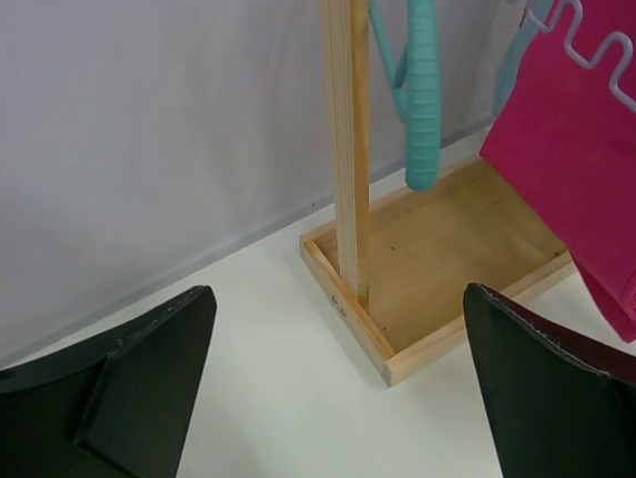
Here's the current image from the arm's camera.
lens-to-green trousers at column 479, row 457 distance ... No green trousers in view
pixel column 302, row 347 depth (from camera) ... 577 millimeters
distance camera to pixel column 340, row 333 ... 586 millimeters
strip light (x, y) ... No strip light in this image
small wooden rack pixel ... column 345, row 139
